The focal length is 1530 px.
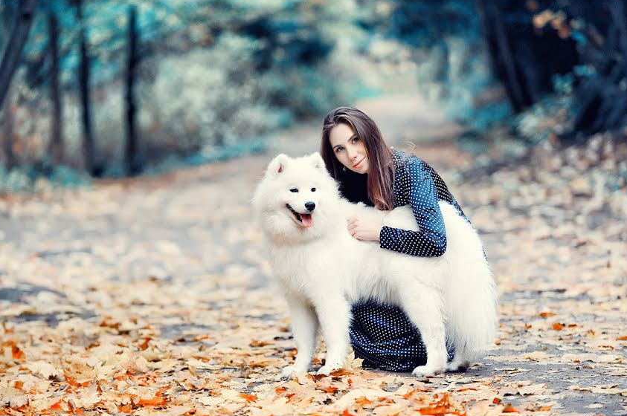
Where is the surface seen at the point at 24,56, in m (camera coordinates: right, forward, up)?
(-5.80, 30.61, 3.04)

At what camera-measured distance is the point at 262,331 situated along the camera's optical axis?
12.0 metres

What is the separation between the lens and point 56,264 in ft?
59.7

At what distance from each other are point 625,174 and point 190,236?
6692mm

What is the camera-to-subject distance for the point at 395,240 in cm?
822

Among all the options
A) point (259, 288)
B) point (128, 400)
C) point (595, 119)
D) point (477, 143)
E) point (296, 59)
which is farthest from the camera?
point (296, 59)

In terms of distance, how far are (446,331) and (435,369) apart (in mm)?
288

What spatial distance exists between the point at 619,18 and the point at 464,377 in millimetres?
16887

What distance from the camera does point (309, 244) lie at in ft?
27.3

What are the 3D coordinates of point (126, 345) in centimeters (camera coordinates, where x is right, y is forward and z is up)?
(-135, 1103, -99)

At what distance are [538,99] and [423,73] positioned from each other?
43335mm

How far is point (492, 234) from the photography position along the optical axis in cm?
1936

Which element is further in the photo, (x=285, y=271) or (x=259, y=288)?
(x=259, y=288)

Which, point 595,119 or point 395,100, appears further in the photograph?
point 395,100

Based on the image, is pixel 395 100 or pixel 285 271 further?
pixel 395 100

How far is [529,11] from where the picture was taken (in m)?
33.4

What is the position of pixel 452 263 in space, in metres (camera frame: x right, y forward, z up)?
(0.75, 8.27, -0.30)

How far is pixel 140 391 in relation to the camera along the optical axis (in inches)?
333

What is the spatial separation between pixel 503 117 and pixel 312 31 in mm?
14954

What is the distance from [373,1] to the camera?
5262cm

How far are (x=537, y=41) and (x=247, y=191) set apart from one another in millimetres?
7938

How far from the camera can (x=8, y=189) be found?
2810 cm

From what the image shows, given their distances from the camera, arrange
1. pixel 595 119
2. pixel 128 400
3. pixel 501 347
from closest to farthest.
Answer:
pixel 128 400, pixel 501 347, pixel 595 119
